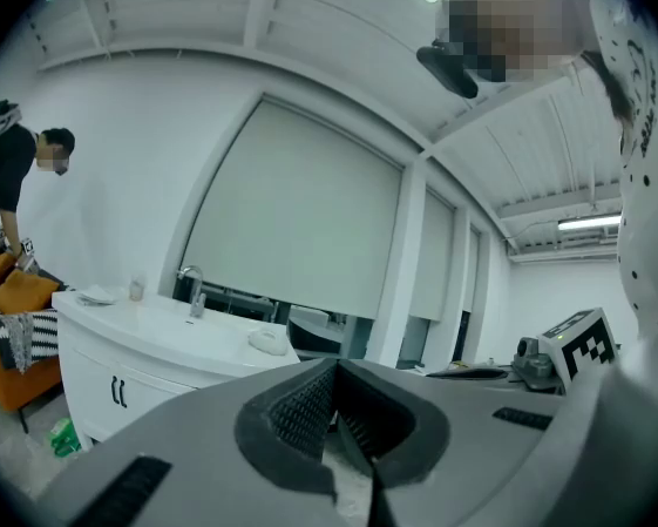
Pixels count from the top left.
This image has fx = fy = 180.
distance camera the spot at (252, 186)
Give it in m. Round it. 0.70
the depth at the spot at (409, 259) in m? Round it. 0.96
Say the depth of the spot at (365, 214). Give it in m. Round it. 0.91
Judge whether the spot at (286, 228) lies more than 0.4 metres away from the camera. Yes
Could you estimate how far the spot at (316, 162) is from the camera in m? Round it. 0.78
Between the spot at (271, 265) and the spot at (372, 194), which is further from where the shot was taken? spot at (372, 194)
